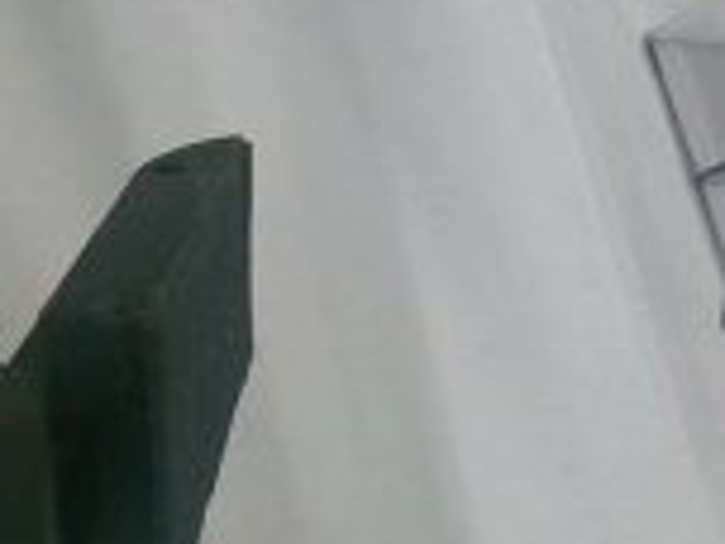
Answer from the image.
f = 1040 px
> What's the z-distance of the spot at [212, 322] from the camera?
About 8.4 centimeters.
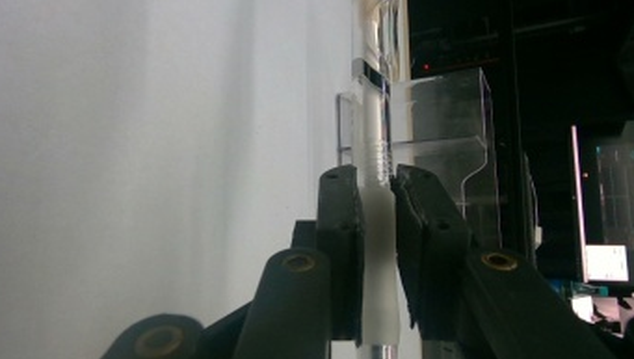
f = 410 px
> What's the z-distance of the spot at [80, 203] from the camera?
About 12.8 centimeters.
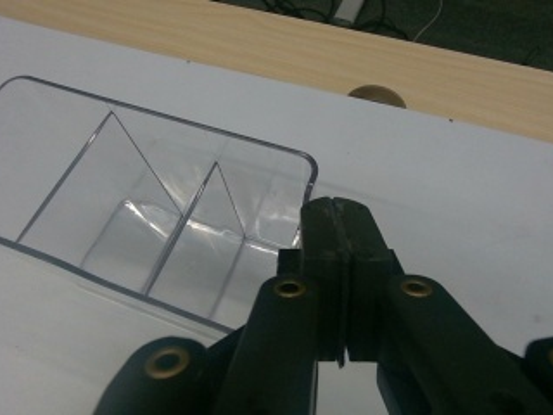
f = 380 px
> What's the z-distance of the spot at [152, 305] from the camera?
About 21.0 centimeters.
